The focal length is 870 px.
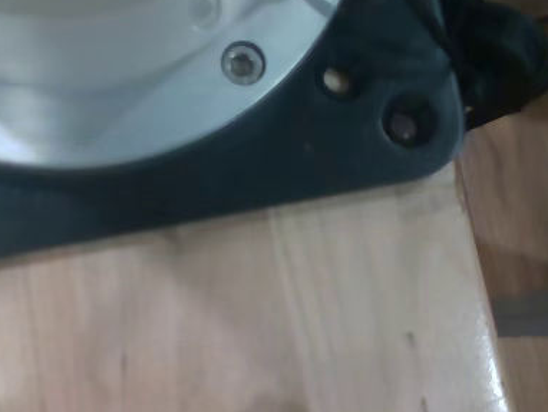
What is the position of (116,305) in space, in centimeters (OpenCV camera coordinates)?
(-3.2, 2.0, 17.7)

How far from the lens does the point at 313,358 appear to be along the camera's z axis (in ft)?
0.595

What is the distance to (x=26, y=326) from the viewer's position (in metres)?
0.173

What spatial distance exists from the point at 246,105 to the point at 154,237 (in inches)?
1.39

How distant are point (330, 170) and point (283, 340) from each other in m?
0.037

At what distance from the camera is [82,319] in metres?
0.175

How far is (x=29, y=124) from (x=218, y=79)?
34 mm

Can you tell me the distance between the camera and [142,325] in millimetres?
177

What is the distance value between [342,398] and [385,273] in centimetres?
2.8

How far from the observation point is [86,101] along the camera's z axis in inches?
5.33

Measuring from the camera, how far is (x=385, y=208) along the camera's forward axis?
0.616ft

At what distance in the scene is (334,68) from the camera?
16.9cm

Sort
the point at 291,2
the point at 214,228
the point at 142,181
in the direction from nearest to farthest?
1. the point at 291,2
2. the point at 142,181
3. the point at 214,228

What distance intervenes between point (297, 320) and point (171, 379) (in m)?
0.029

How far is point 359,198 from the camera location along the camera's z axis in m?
0.187

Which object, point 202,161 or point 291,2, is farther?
point 202,161

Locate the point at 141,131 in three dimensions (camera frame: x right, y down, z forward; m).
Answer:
(-0.024, -0.013, 0.156)

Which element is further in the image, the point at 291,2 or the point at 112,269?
the point at 112,269

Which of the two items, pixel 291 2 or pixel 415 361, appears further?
pixel 415 361

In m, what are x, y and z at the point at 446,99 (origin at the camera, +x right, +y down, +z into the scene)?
(0.037, -0.022, 0.188)

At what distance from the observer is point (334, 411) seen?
7.11 inches

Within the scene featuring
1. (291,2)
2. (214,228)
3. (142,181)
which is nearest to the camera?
(291,2)
